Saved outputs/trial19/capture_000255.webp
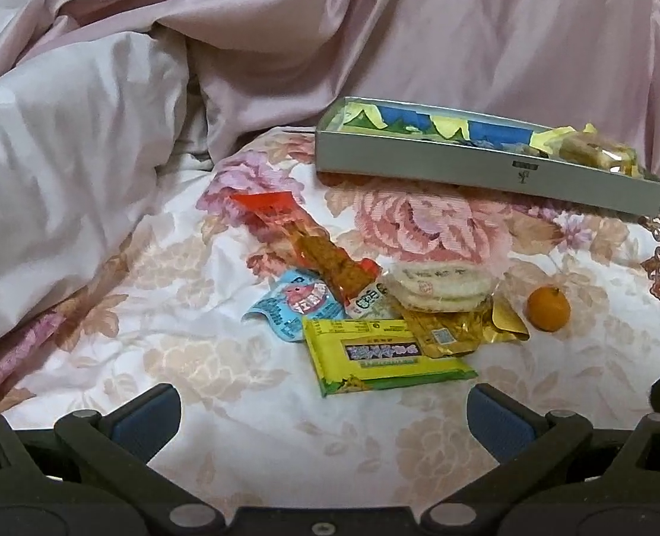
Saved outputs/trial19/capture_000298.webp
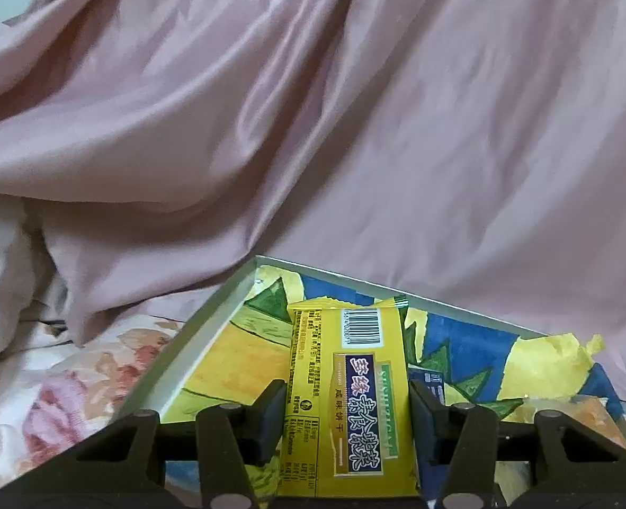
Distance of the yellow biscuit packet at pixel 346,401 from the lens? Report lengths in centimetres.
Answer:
Roughly 13.4 cm from the viewpoint.
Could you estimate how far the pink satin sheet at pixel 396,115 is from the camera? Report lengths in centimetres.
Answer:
Maybe 42.0 cm.
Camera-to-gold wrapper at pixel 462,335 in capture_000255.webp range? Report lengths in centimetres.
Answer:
The depth is 29.4 cm.
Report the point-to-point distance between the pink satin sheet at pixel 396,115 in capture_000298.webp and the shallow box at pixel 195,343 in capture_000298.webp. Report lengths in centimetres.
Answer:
Straight line: 31.9 cm.
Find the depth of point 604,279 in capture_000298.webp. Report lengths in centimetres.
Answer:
41.7 cm from the camera.
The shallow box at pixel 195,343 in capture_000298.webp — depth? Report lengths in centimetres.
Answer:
It's roughly 27.5 cm from the lens.
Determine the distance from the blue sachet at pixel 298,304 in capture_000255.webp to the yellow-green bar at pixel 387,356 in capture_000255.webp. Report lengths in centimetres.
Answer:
roughly 8.0 cm
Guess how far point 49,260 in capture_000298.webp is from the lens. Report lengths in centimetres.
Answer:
Looks like 30.3 cm.
